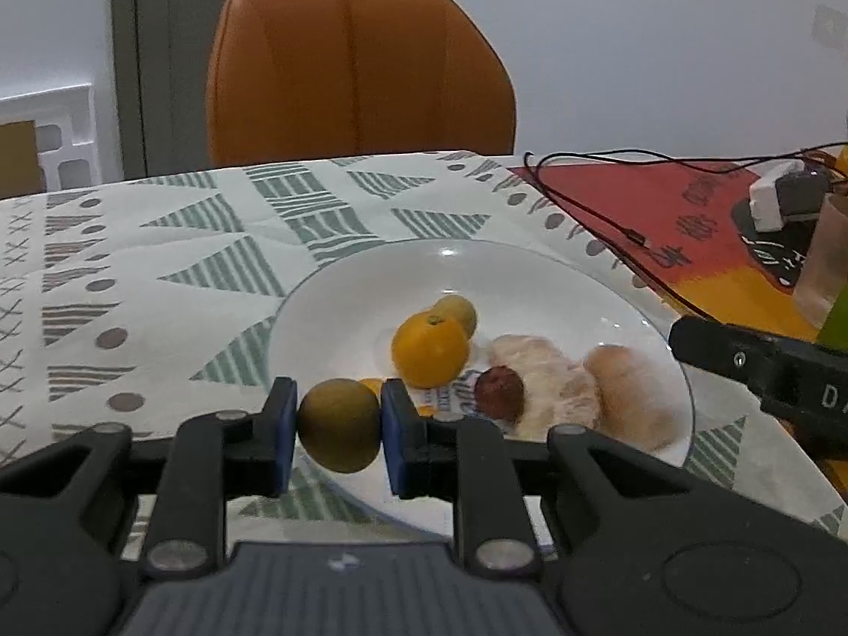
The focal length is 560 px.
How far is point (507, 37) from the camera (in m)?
1.228
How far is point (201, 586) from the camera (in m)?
0.053
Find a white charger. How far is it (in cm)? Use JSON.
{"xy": [772, 198], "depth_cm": 46.6}
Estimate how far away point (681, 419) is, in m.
0.217
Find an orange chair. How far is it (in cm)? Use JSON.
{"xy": [360, 74], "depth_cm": 78.3}
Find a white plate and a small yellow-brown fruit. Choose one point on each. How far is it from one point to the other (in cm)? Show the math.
White plate: pixel (348, 314), depth ≈ 29.3 cm
Small yellow-brown fruit: pixel (457, 312), depth ≈ 29.0 cm
Gap across the image ≈ 5.8 cm
Depth gap = 29.3 - 29.0 = 0.3 cm
Distance = √(gap across the image² + depth gap²) = √(5.8² + 0.3²) = 5.8 cm
